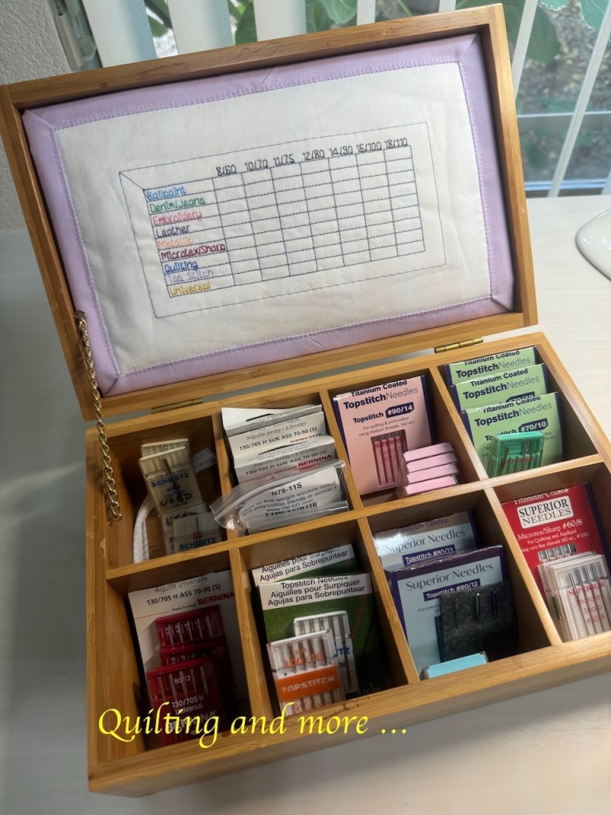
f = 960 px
Find the distance between the superior needles package at pixel (426, 540) and the green package at pixel (329, 603). Roughly is fine.

61 mm

Depth to the green package at pixel (329, 603), please. Roughly is fine.

482 mm

So how far away from us is the bernina needle package at pixel (184, 629) in this picture? Roughly is fine.

486 mm

